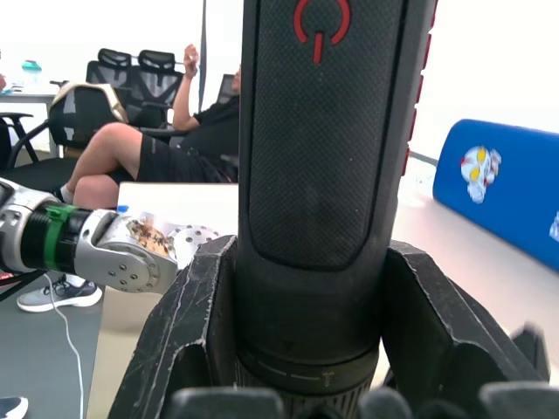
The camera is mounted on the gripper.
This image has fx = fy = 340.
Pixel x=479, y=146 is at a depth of 65 centimetres.
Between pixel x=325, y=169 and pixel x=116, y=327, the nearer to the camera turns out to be pixel x=325, y=169.
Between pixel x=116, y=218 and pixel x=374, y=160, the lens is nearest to pixel x=374, y=160.
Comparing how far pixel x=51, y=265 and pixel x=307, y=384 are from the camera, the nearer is pixel x=307, y=384.
